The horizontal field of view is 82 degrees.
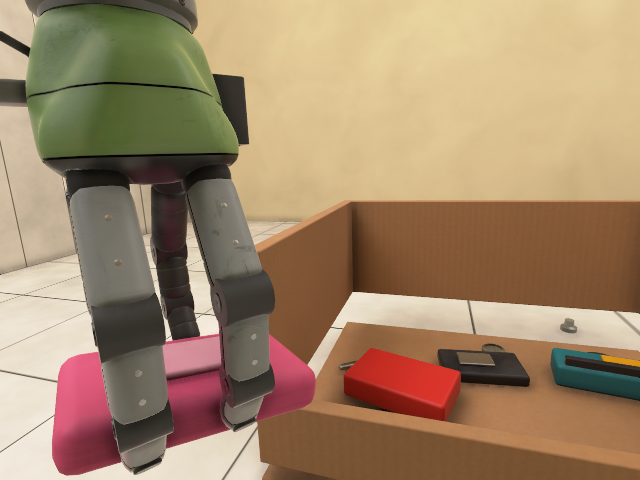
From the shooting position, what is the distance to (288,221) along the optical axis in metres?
2.126

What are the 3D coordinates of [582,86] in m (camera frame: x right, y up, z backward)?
(1.120, 0.655, -1.581)

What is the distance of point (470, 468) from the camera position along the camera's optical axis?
0.322 meters

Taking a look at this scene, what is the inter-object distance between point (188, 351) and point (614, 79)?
79.15 inches

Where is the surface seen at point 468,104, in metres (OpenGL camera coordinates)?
(0.691, 0.631, -1.724)

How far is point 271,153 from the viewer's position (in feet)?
6.781

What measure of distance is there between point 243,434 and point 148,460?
40.1 centimetres

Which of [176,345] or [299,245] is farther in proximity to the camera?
[299,245]

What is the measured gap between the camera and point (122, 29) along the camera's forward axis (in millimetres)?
119

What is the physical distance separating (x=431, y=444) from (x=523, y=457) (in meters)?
0.073

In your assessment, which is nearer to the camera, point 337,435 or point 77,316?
point 337,435

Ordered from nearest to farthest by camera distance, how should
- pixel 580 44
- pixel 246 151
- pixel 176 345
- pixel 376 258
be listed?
pixel 176 345
pixel 376 258
pixel 580 44
pixel 246 151

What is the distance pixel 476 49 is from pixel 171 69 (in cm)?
189.8

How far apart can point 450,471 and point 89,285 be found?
1.132 feet

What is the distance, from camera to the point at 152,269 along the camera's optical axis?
1.265 meters

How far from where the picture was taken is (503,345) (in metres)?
0.651

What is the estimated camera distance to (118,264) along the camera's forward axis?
110 millimetres

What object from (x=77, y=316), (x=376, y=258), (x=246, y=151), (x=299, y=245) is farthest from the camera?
(x=246, y=151)

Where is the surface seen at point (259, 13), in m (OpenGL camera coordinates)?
(-0.314, 1.174, -1.920)

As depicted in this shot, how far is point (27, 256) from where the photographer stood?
1.353 metres

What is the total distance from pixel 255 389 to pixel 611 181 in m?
2.001

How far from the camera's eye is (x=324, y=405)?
1.199 feet

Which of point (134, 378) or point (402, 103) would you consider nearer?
point (134, 378)
